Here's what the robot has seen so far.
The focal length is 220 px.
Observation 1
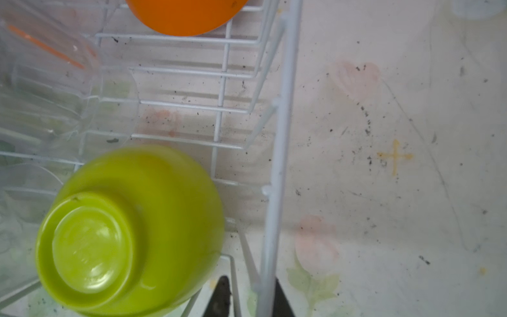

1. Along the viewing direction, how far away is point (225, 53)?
Roughly 19.2 cm from the viewpoint.
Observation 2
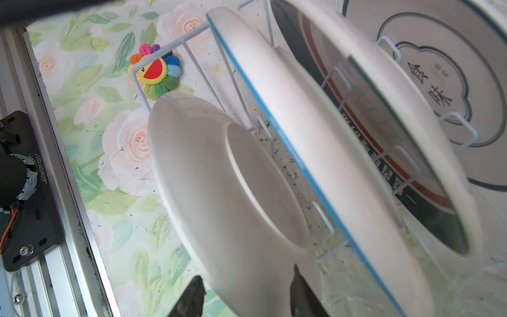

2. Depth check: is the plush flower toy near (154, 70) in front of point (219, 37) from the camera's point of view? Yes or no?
no
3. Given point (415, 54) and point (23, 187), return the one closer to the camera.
Closer: point (415, 54)
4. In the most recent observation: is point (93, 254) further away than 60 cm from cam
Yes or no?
no
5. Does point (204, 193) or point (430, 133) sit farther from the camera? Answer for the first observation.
Point (430, 133) is deeper.
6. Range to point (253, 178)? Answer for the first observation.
Close to 18.1 cm.
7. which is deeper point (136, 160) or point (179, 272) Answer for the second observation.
I'd go with point (136, 160).
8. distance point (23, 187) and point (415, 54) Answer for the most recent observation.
Around 43.1 cm, point to point.
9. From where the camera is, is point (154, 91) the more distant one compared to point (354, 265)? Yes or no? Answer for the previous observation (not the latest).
yes
